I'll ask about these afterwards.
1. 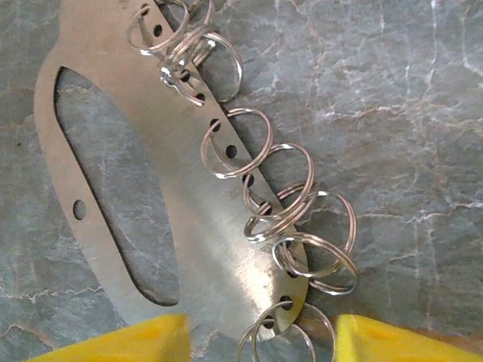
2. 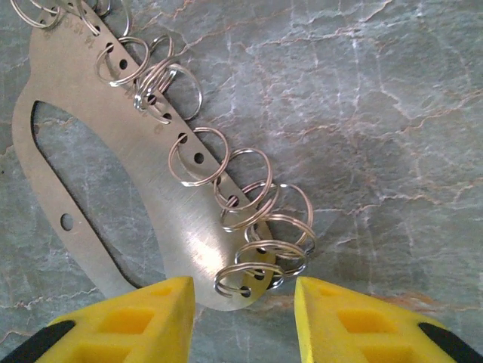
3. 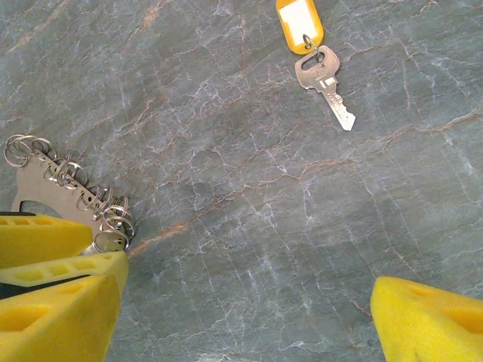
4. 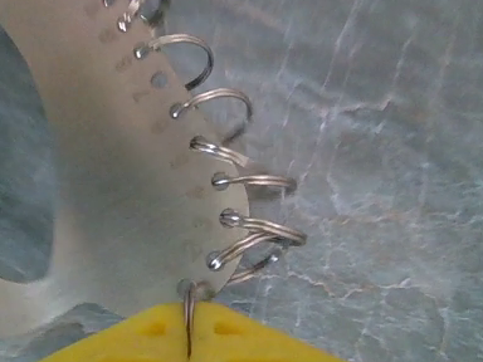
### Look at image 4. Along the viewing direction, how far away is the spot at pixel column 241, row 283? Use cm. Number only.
15.6

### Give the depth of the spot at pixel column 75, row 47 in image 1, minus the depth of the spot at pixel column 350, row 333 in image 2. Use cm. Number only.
9.5

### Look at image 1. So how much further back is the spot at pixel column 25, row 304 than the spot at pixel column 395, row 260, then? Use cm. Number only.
8.0

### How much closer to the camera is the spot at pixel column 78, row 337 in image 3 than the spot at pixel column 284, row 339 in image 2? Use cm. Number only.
2.8

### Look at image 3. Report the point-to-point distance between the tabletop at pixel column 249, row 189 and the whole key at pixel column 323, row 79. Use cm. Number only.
7.7

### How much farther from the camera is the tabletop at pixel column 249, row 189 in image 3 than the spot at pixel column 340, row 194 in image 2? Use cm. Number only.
8.6

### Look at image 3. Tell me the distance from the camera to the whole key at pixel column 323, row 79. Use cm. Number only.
16.9

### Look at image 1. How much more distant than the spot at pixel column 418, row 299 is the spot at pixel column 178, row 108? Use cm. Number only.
3.7

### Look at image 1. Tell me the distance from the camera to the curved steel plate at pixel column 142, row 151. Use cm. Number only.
13.7

